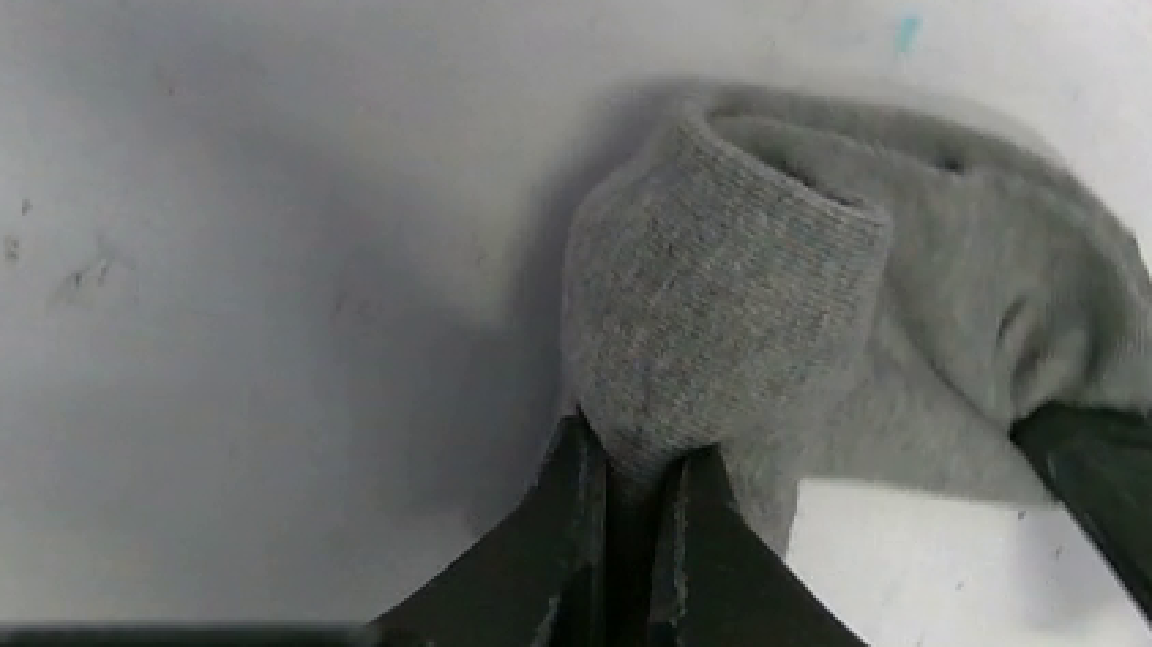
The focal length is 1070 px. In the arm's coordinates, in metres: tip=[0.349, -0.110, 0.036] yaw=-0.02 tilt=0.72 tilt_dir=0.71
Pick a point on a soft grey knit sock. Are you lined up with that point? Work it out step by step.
Soft grey knit sock: pixel (823, 288)
Going straight down, the gripper lands at: (565, 372)
Offset right in the picture ~ 0.014 m
Offset up in the picture ~ 0.026 m
Picture right, in the arm's axes = (cos(yaw), sin(yaw)) = (cos(-0.02), sin(-0.02)) = (1.000, -0.020)
Picture up, in the arm's axes = (-sin(yaw), cos(yaw)) = (0.020, 1.000)
Move = offset right * picture right + offset up * picture up = 0.014 * (1.000, -0.020) + 0.026 * (0.020, 1.000) = (0.015, 0.026) m
Target = tip + move = (0.349, -0.110) + (0.015, 0.026) = (0.364, -0.084) m
Length of the move = sqrt(0.015**2 + 0.026**2) = 0.030 m
Lined up (within 0.02 m)? 0.030 >= 0.02, so no
